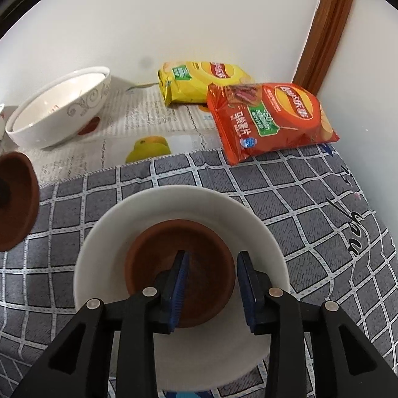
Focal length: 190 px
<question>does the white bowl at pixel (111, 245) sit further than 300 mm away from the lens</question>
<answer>Nope</answer>
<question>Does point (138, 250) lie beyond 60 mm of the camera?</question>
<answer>Yep</answer>
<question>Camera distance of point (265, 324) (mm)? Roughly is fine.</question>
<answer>58 mm</answer>
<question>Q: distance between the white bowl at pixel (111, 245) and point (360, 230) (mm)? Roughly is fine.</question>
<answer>247 mm</answer>
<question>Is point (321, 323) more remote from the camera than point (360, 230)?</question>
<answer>Nope</answer>
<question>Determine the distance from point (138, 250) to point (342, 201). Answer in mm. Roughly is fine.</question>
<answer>239 mm</answer>
